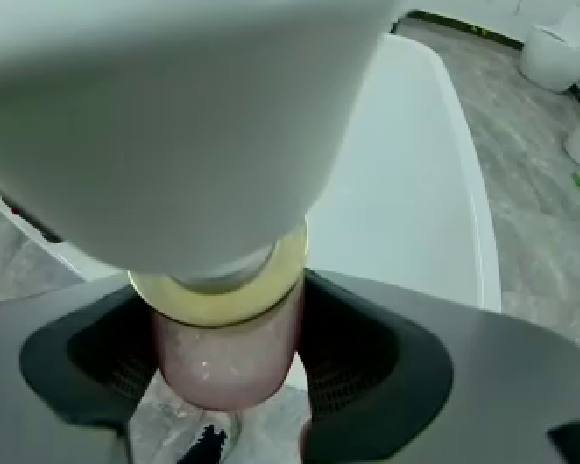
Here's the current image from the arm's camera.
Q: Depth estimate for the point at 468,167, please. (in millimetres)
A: Depth: 331mm.
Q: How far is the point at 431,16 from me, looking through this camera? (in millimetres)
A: About 1877mm from the camera.
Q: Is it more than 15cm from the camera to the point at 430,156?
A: yes
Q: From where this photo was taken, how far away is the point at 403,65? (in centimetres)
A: Roughly 47.6cm from the viewpoint.
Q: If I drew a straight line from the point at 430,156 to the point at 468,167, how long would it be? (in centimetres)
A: Around 5.9cm.
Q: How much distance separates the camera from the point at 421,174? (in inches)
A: Close to 14.1in.
